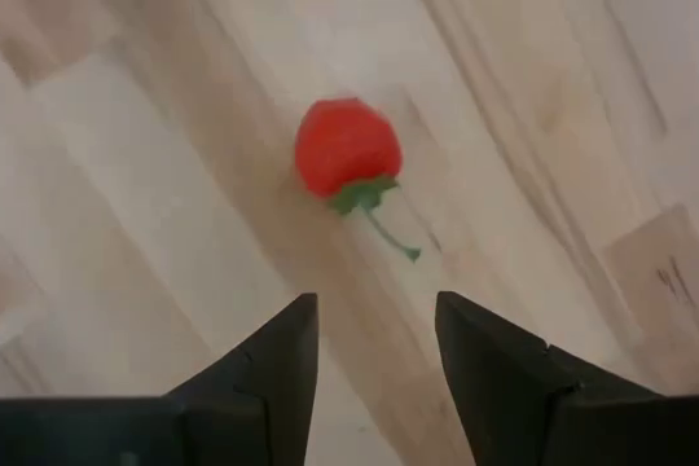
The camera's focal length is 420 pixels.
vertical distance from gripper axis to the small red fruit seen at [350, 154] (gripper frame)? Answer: 1.2 inches up
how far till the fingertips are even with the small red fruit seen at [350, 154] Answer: 2.0 inches
